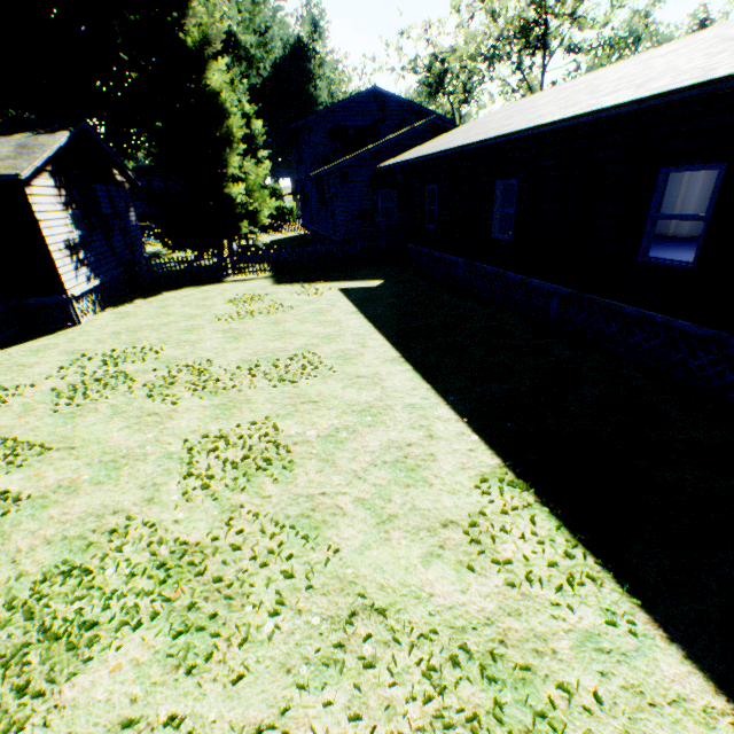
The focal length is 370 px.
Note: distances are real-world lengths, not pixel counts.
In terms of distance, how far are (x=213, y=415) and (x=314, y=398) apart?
1.84m

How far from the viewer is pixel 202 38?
17.1 m

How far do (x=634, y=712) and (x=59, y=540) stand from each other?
583 cm

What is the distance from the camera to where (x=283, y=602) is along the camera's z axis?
348cm

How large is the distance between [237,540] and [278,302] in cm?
1063

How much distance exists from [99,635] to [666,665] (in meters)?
4.79

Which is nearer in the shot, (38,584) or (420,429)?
(38,584)

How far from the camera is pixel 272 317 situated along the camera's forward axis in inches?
473

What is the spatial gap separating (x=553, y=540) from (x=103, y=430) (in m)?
7.11

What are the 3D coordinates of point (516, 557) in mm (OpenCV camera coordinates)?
(1544, 1969, 3785)

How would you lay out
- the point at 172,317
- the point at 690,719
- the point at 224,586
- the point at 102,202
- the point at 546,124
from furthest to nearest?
the point at 102,202
the point at 172,317
the point at 546,124
the point at 224,586
the point at 690,719

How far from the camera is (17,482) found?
5.33 meters

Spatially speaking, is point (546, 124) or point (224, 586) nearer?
point (224, 586)

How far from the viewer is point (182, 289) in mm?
16750

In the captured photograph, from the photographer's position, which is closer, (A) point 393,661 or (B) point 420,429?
(A) point 393,661

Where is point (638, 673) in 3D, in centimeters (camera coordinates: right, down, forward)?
(210, 238, 285)

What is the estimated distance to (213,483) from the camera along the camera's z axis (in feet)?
16.6

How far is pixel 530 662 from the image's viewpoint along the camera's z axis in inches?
116

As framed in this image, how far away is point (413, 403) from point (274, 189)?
190 feet

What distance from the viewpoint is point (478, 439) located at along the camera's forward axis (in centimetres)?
557

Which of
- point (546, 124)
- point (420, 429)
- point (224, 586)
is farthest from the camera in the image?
point (546, 124)

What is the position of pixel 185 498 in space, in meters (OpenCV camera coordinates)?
(-2.40, 1.73, 4.84)

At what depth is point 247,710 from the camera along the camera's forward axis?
110 inches
